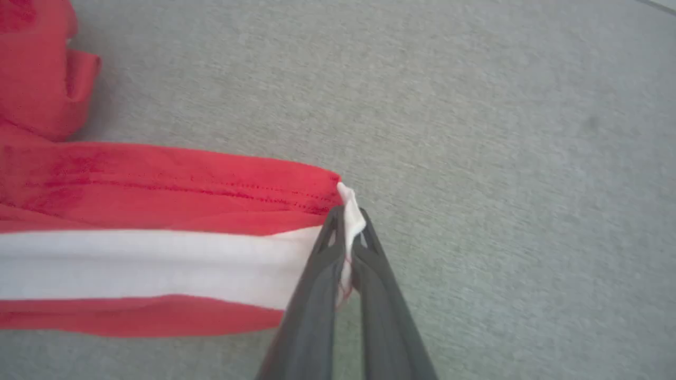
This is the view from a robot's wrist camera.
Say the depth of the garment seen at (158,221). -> About 11.4 cm.
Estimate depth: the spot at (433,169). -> About 13.3 cm.
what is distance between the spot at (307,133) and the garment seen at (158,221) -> About 8.0 cm.
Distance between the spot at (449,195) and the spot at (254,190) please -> About 9.4 cm.
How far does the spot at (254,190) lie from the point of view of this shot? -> About 12.0 cm.
